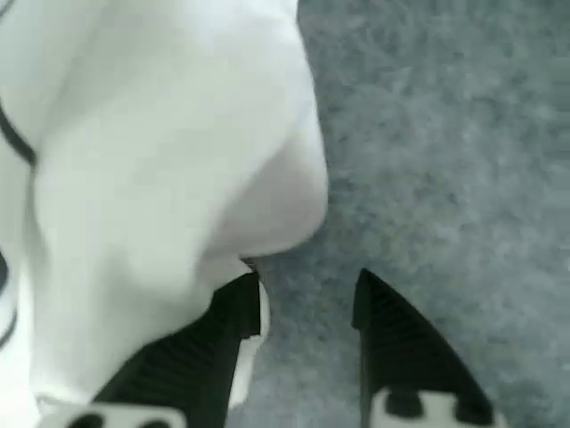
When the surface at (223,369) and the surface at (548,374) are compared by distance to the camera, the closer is the surface at (223,369).
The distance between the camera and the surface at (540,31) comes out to 12.1 cm.
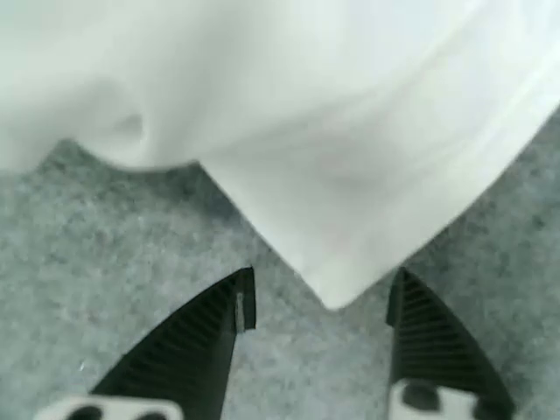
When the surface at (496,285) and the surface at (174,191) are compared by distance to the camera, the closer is the surface at (174,191).
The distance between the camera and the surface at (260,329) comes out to 16.0 cm.
